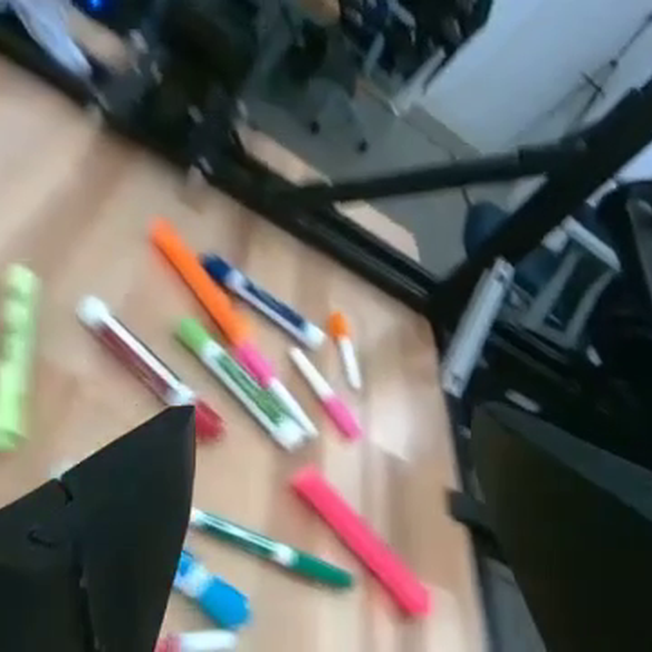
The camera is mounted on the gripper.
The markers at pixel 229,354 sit 33.9 cm from the gripper's fingertips.
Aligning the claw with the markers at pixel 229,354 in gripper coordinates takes 5.5 cm to the left and 11.2 cm down.
